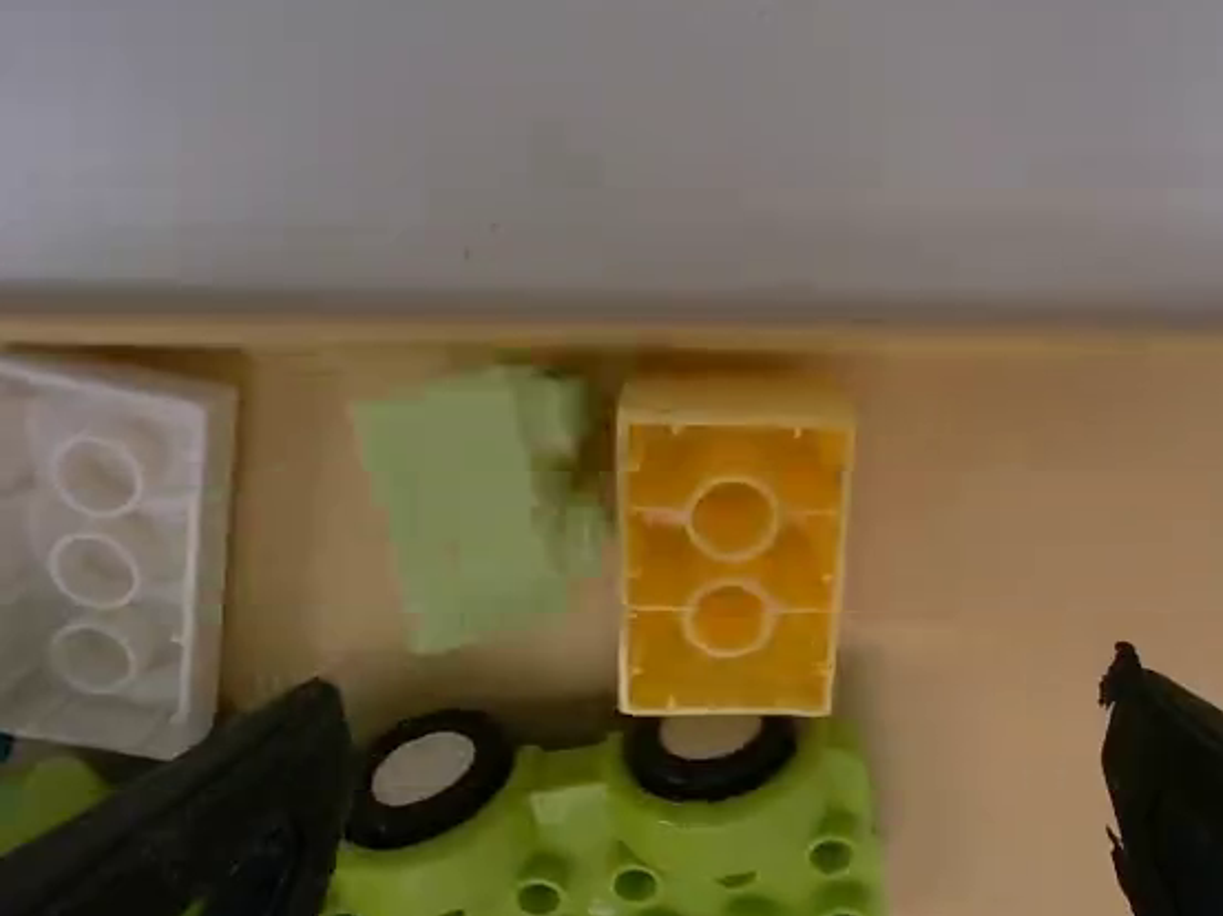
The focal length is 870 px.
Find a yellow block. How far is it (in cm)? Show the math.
Pixel: (730, 545)
Opposite edges: (735, 381), (735, 713)
Size in the image = 713 - 381 = 332 px
Physical size: about 5.0 cm
Distance = focal length * physical size / size in the image = 870 * 5.0 / 332 = 13.1 cm
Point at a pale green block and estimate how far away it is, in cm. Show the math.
Pixel: (467, 501)
Opposite edges: (461, 373), (527, 630)
Size in the image = sqrt((527 - 461)^2 + (630 - 373)^2) = 265 px
Physical size: about 4.1 cm
Distance = focal length * physical size / size in the image = 870 * 4.1 / 265 = 13.5 cm
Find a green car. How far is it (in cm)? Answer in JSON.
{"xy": [644, 852], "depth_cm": 13.8}
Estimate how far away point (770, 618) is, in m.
0.13
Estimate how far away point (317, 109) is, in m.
0.13
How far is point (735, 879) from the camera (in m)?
0.14
